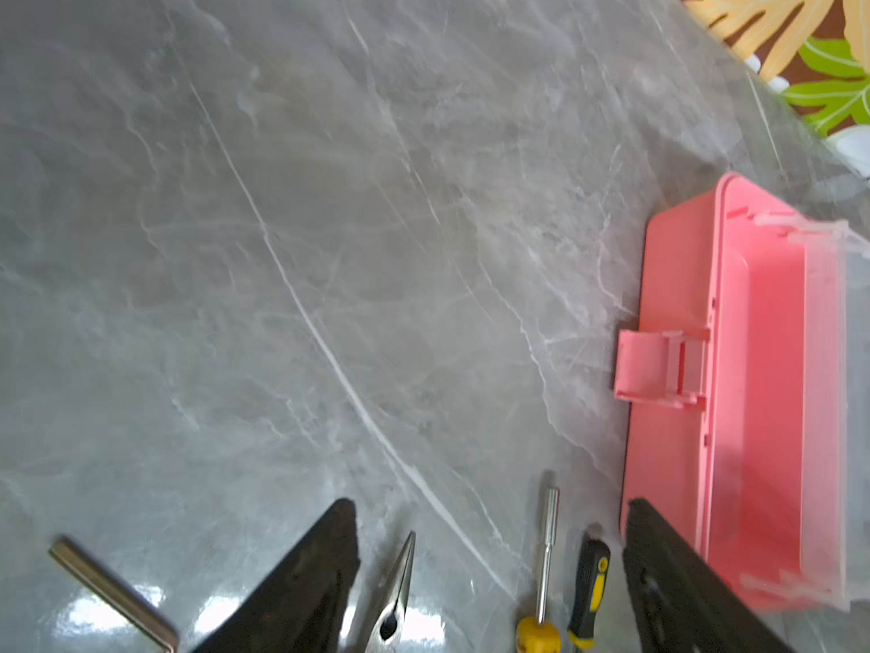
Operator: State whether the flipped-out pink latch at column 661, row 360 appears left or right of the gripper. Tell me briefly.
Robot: That's right.
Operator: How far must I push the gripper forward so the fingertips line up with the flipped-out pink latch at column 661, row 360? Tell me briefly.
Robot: 17 centimetres ahead.
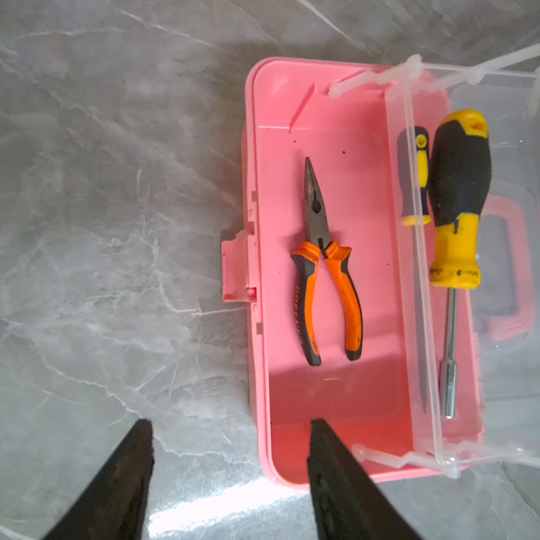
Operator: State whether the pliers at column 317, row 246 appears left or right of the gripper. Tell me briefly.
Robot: That's right.
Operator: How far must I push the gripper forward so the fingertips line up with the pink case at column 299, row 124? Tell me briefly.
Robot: 25 centimetres ahead.
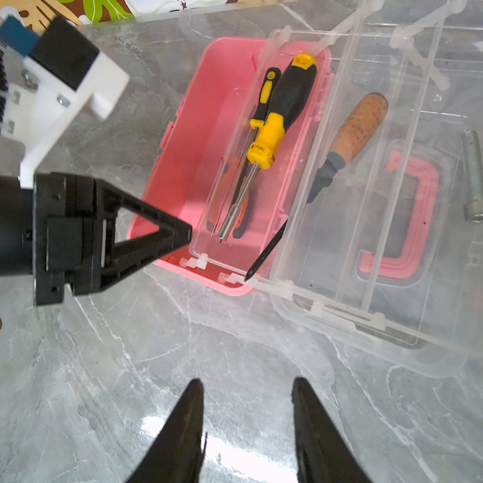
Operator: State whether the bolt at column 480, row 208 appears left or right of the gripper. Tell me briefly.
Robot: That's right.
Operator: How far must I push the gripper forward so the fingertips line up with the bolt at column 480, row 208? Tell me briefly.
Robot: 10 centimetres ahead.
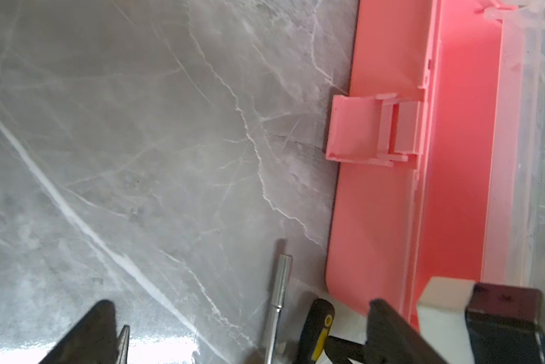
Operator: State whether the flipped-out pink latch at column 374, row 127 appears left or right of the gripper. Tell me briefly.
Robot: That's right.
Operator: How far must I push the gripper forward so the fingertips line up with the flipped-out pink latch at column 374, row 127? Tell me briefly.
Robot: 15 centimetres ahead.
